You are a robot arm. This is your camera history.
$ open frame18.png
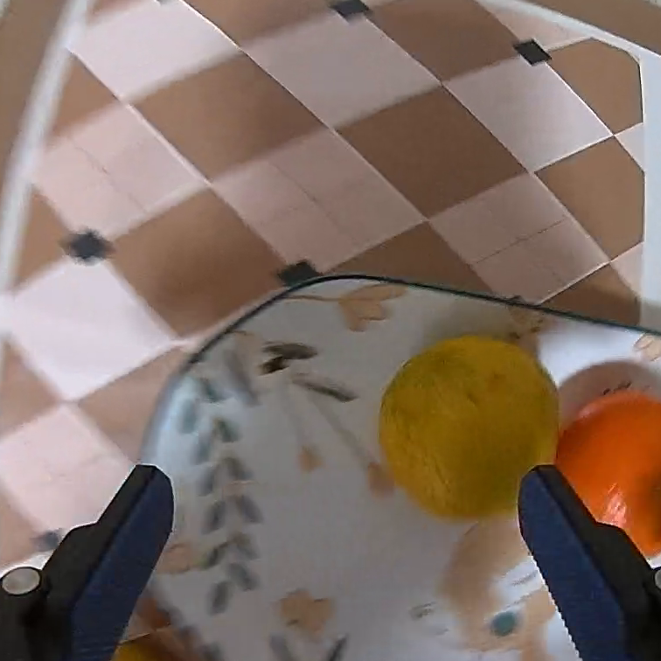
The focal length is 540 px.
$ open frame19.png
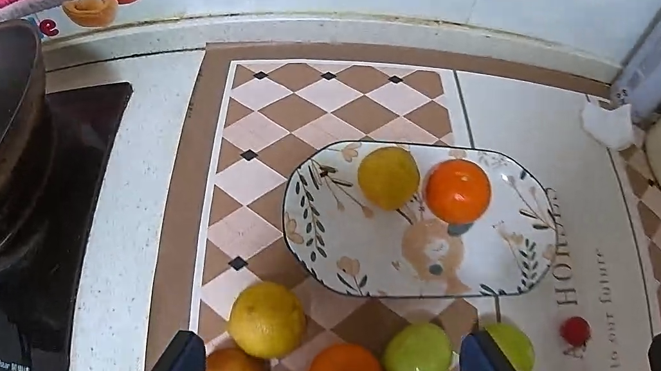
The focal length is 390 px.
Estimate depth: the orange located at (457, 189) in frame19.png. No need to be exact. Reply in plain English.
That's 345 mm.
